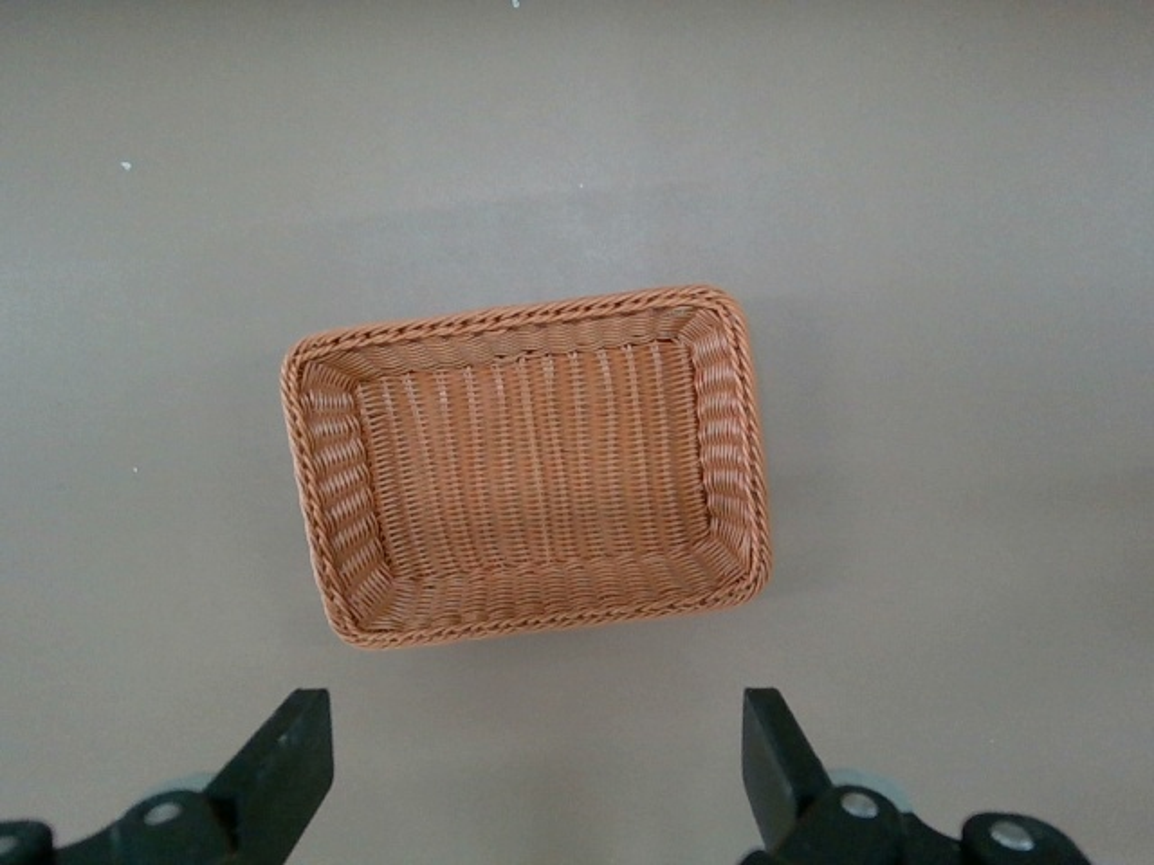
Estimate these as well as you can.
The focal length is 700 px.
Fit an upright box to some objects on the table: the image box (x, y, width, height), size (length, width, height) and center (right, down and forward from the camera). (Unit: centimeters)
1. brown wicker basket: [281, 287, 489, 362]; [32.8, 23.7, 7.6]; [-3.2, 2.6, 53.8] cm

